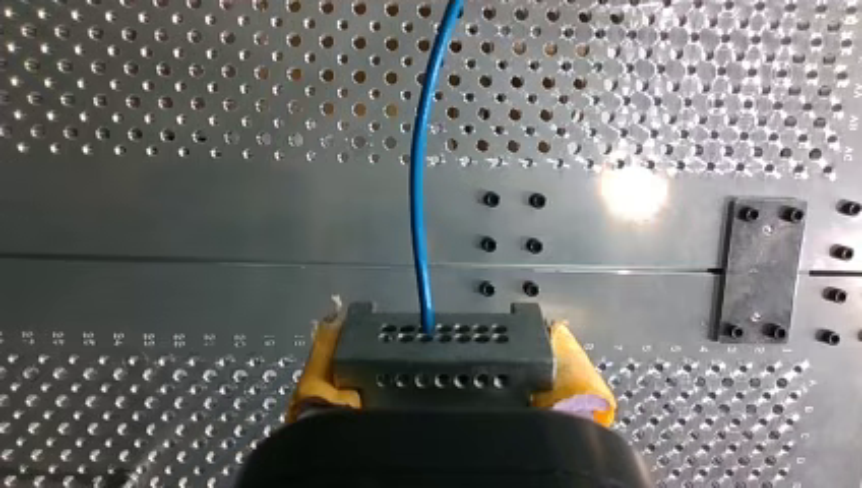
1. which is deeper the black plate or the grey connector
the black plate
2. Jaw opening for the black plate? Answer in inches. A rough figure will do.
2in
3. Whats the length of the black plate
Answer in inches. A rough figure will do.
4in
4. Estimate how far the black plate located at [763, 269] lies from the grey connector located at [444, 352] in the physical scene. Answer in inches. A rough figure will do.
15in
